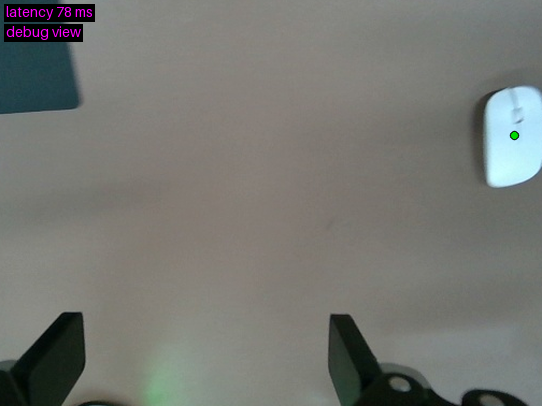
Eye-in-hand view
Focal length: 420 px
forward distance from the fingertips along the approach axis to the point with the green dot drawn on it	275 mm
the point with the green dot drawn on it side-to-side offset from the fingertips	304 mm to the right
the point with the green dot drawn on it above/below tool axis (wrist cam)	83 mm up
